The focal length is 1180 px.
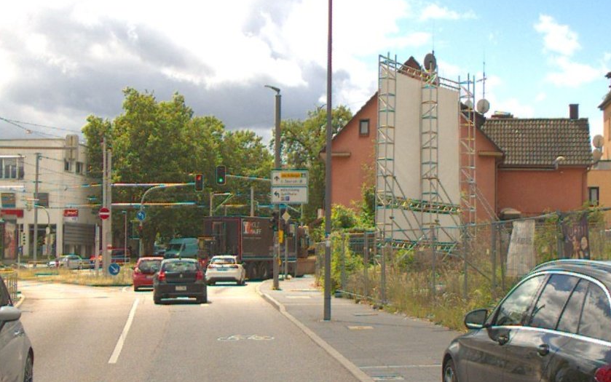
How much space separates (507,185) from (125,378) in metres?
53.7

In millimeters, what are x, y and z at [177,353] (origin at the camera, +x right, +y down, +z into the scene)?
(-2178, 2649, 19832)

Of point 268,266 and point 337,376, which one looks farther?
point 268,266

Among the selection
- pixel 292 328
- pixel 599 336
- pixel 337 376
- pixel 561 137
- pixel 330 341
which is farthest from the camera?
pixel 561 137

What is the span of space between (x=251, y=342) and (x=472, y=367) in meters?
13.0

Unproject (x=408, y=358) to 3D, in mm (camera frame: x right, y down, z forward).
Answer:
(1563, 2425, 17873)

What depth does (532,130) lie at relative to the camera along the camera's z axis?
69319 millimetres

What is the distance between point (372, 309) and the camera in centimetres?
3244

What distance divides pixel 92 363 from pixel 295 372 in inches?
158

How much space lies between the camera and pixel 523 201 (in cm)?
6761

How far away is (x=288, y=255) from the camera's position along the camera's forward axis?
223 feet

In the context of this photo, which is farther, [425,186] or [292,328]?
[425,186]

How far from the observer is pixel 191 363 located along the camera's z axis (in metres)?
18.1

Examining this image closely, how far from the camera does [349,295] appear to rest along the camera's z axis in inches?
1515

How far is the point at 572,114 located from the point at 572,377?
211 ft

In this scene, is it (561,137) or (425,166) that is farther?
(561,137)

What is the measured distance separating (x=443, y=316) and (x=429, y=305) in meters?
3.16

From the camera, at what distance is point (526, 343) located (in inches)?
314

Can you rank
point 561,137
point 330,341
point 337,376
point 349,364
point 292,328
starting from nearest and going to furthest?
point 337,376, point 349,364, point 330,341, point 292,328, point 561,137

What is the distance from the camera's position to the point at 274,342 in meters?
21.9

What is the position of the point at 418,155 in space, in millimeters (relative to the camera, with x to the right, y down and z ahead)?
(3886, -1172, 41063)

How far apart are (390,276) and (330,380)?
20928 millimetres

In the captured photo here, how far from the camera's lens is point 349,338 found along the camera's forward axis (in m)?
22.4
